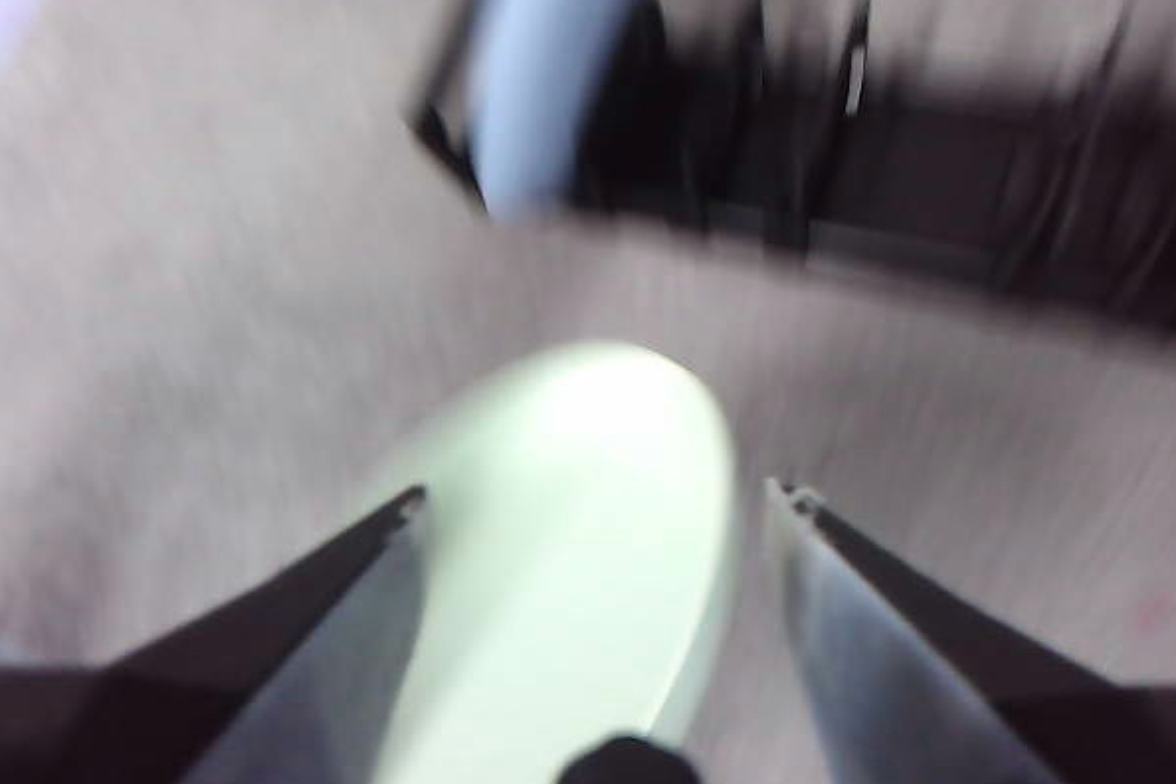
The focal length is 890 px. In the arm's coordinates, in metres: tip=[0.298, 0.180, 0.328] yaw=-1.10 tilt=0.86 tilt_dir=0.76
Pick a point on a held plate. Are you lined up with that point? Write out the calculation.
Held plate: pixel (571, 557)
Spot straight below the gripper: (828, 679)
Offset right in the picture ≈ -0.064 m
Offset up in the picture ≈ 0.026 m
Picture right, in the arm's axes = (cos(yaw), sin(yaw)) = (cos(-1.10), sin(-1.10)) = (0.454, -0.891)
Picture up, in the arm's axes = (-sin(yaw), cos(yaw)) = (0.891, 0.454)
Move = offset right * picture right + offset up * picture up = -0.064 * (0.454, -0.891) + 0.026 * (0.891, 0.454) = (-0.006, 0.069) m
Goal = tip + move = (0.298, 0.180) + (-0.006, 0.069) = (0.292, 0.249) m
Length of the move = sqrt((-0.006)^2 + 0.069^2) = 0.069 m
Lined up (within 0.02 m)? 0.069 >= 0.02, so no
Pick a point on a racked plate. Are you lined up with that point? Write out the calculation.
Racked plate: pixel (561, 34)
Spot straight below the gripper: (828, 679)
Offset right in the picture ≈ -0.068 m
Offset up in the picture ≈ 0.237 m
Picture right, in the arm's axes = (cos(yaw), sin(yaw)) = (cos(-1.10), sin(-1.10)) = (0.454, -0.891)
Picture up, in the arm's axes = (-sin(yaw), cos(yaw)) = (0.891, 0.454)
Move = offset right * picture right + offset up * picture up = -0.068 * (0.454, -0.891) + 0.237 * (0.891, 0.454) = (0.180, 0.168) m
Goal = tip + move = (0.298, 0.180) + (0.180, 0.168) = (0.478, 0.348) m
Length of the move = sqrt(0.180^2 + 0.168^2) = 0.246 m
Lined up (within 0.02 m)? 0.246 >= 0.02, so no
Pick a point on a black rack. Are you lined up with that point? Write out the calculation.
Black rack: pixel (858, 161)
Spot straight below the gripper: (828, 679)
Offset right in the picture ≈ 0.042 m
Offset up in the picture ≈ 0.255 m
Picture right, in the arm's axes = (cos(yaw), sin(yaw)) = (cos(-1.10), sin(-1.10)) = (0.454, -0.891)
Picture up, in the arm's axes = (-sin(yaw), cos(yaw)) = (0.891, 0.454)
Move = offset right * picture right + offset up * picture up = 0.042 * (0.454, -0.891) + 0.255 * (0.891, 0.454) = (0.246, 0.078) m
Goal = tip + move = (0.298, 0.180) + (0.246, 0.078) = (0.544, 0.258) m
Length of the move = sqrt(0.246^2 + 0.078^2) = 0.258 m
Lined up (within 0.02 m)? 0.258 >= 0.02, so no
